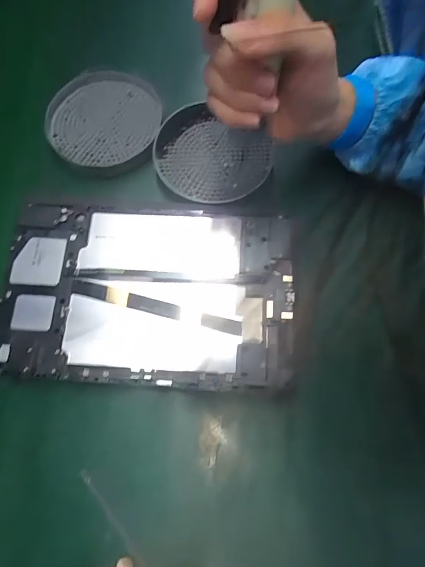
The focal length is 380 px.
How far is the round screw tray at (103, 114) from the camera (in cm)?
38.7
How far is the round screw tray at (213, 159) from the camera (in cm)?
35.9
